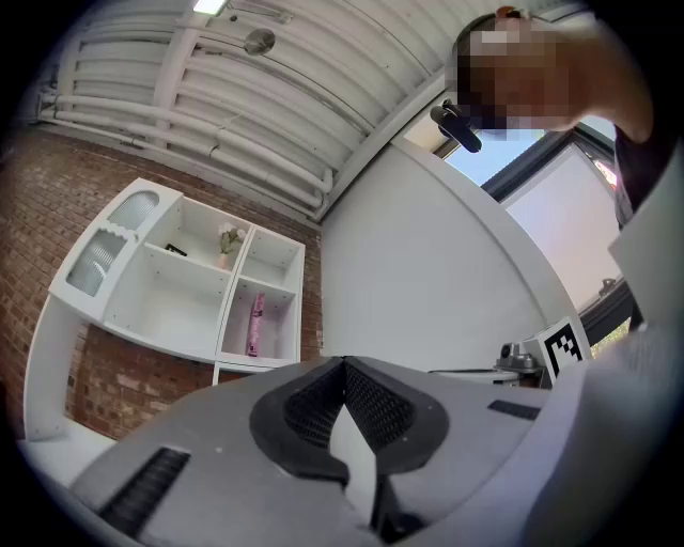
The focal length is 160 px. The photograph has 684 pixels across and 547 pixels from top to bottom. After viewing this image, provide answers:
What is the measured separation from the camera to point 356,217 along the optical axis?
3.999 ft

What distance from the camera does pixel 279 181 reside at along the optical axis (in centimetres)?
116.2

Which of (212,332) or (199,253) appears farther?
(199,253)

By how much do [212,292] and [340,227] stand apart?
1.084m

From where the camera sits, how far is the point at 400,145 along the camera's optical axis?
1.022 m

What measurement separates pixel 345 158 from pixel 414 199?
3.471 ft

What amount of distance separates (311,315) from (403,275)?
0.700 meters

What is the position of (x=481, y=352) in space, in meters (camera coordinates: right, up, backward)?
(0.405, -0.232, -0.359)

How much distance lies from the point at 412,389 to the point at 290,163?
143.3 cm

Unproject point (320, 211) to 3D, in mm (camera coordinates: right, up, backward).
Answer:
(-215, 581, -1446)

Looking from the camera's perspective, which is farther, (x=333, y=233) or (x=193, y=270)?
(x=333, y=233)

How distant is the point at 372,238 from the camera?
976 millimetres

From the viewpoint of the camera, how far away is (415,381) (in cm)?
6.7

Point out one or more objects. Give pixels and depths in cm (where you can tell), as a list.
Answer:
- white wall shelf [170,305]
- thin pink book [257,324]: 53.8 cm

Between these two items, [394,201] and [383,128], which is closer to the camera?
[394,201]

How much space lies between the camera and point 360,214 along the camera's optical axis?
3.905 ft

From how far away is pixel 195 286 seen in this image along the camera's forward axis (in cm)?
60.8

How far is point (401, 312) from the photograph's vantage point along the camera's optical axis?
0.650 meters
